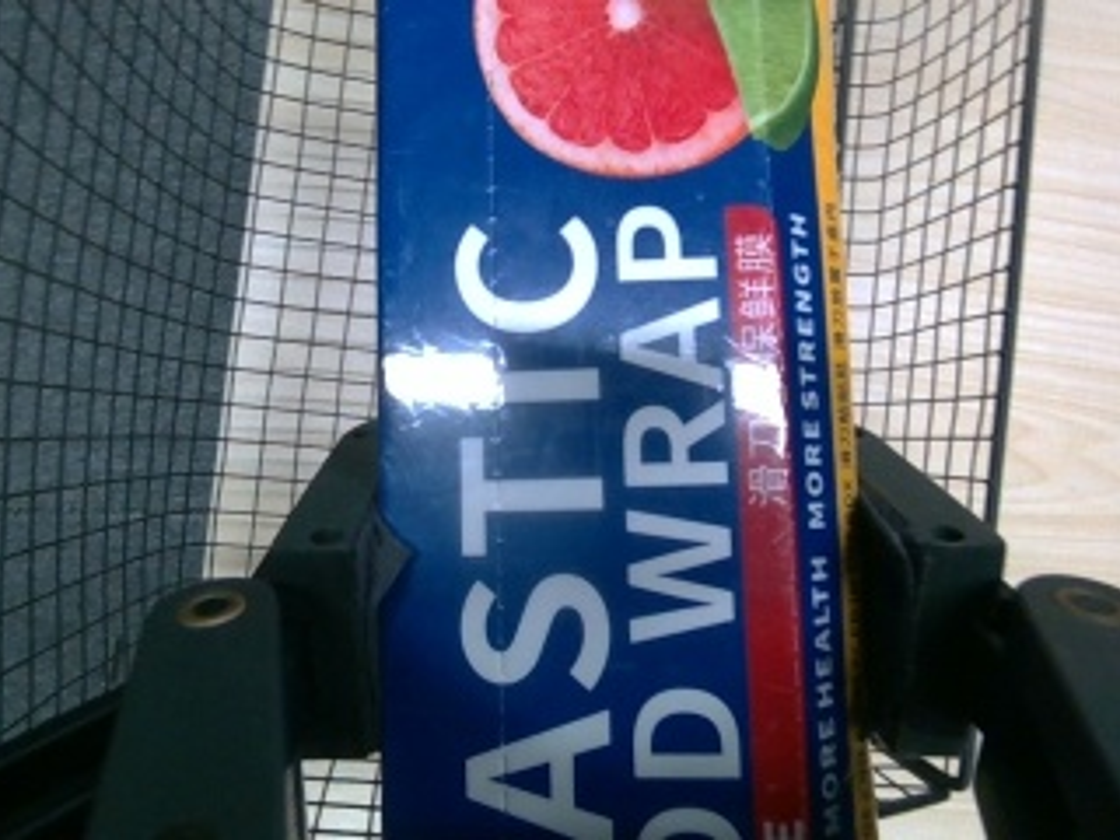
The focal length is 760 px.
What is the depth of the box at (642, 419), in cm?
8.0
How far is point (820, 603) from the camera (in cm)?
7.8
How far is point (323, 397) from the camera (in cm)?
32.0
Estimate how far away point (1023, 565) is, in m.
0.348
